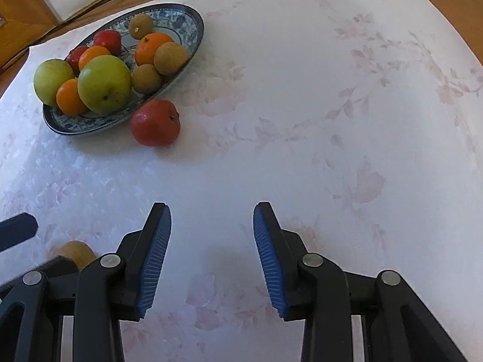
With respect to the camera, is the blue patterned plate near <177, 20> moved farther or closer when it's brought to the red fruit near <156, 126>?
Closer
Is the width of the red fruit near <156, 126> larger than 1.9 cm?
Yes
With respect to the image's vertical axis, is the red fruit near <156, 126> displaced down or up from the blue patterned plate near <177, 20>?
Down
